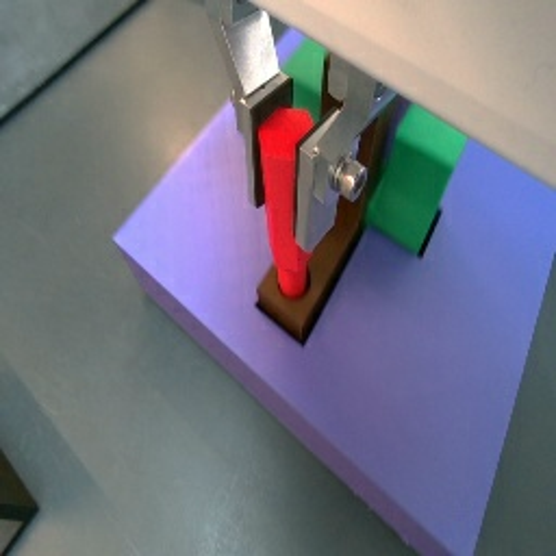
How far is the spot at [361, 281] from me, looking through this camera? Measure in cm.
Around 19.6 cm.
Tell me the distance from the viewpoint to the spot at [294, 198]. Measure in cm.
Around 14.1 cm.
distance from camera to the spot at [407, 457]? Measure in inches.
Around 6.3 in.
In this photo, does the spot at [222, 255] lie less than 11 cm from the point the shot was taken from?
No.
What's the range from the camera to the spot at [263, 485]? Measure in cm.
Around 20.7 cm.
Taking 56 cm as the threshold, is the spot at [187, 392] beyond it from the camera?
No.
